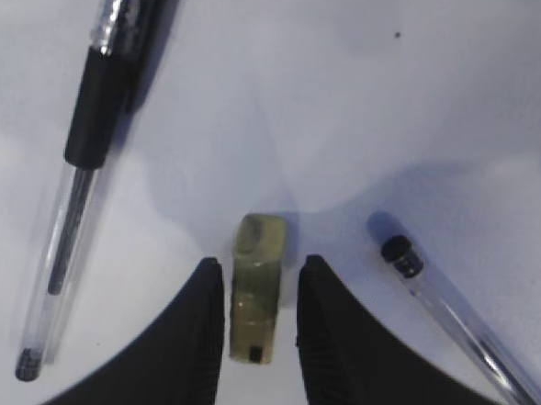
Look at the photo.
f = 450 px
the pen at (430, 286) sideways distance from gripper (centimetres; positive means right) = +4.8
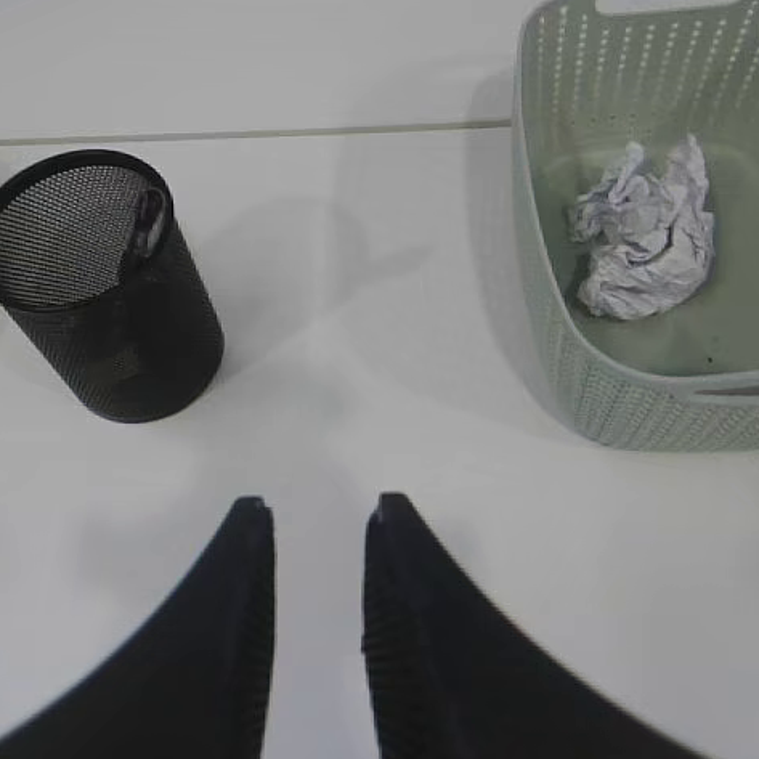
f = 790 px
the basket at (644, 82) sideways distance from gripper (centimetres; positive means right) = +17.3
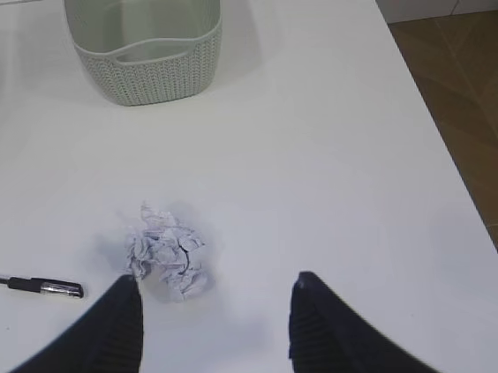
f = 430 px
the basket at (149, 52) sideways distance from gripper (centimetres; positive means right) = -5.2
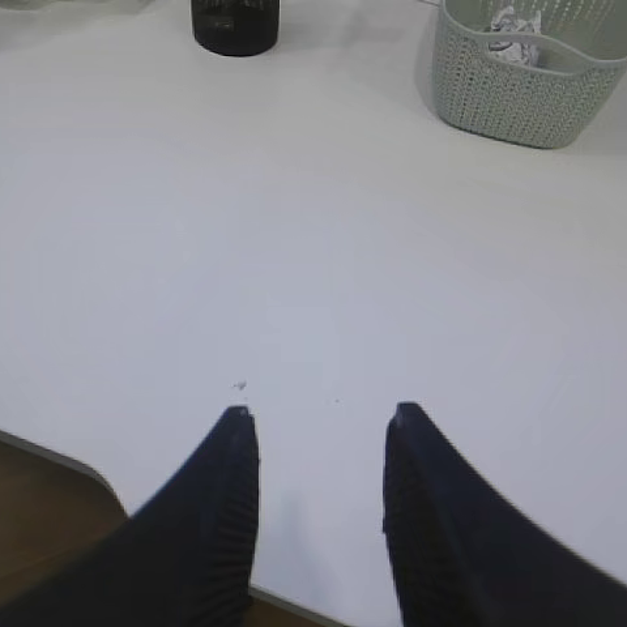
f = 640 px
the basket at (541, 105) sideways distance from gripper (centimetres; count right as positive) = +18.0
